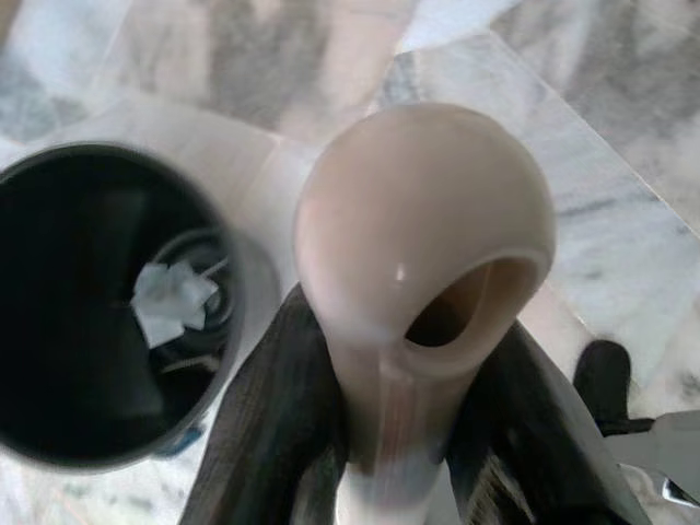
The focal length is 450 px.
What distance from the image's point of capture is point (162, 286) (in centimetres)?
64.2

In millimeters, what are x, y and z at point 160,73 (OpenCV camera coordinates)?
(-309, -299, 705)

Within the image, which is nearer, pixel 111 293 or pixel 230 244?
pixel 230 244

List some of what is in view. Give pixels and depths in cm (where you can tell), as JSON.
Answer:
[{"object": "beige handle", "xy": [421, 240], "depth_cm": 5.8}, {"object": "round black dustpan bin", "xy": [76, 317]}]

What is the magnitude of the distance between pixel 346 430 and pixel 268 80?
705mm

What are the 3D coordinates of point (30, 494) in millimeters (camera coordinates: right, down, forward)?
(-499, 359, 685)

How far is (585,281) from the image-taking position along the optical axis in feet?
2.064

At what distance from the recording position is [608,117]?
0.649 m

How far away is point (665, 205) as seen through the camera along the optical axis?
63.3 cm

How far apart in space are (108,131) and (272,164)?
0.896 feet

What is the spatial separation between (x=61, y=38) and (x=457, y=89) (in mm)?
643

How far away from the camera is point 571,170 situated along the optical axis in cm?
64.4

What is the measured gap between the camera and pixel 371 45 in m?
0.681

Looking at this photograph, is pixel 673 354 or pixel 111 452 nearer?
pixel 111 452

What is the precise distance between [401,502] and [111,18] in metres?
0.872

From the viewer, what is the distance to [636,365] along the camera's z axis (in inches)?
24.27

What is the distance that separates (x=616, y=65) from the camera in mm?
656

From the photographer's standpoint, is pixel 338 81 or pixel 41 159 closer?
pixel 41 159
